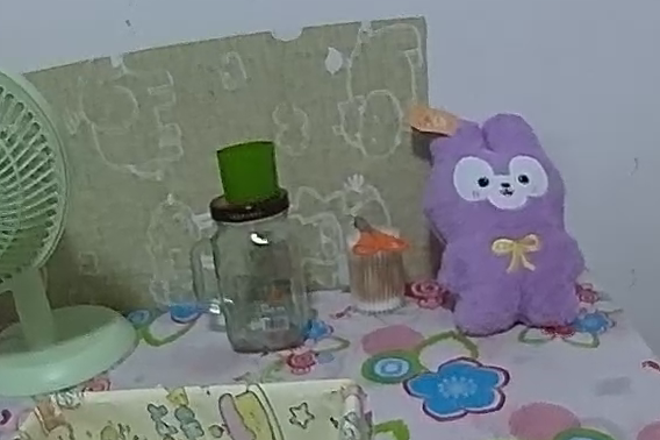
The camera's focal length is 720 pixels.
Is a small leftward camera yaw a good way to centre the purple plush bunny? no
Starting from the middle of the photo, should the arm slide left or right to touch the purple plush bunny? right
